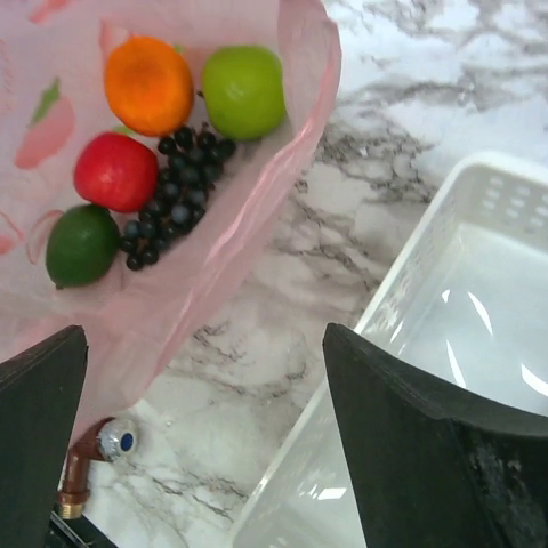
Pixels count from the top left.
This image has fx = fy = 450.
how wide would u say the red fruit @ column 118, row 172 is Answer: The real-world width of the red fruit @ column 118, row 172 is close to 69 millimeters.
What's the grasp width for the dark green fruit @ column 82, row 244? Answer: The dark green fruit @ column 82, row 244 measures 68 millimeters across.
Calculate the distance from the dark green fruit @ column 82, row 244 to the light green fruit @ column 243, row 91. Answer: The straight-line distance between the dark green fruit @ column 82, row 244 and the light green fruit @ column 243, row 91 is 189 millimeters.
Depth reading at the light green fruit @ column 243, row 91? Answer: The camera sees the light green fruit @ column 243, row 91 at a depth of 365 millimeters.
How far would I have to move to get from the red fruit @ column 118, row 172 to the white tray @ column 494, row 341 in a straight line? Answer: Between the red fruit @ column 118, row 172 and the white tray @ column 494, row 341, the distance is 312 millimeters.
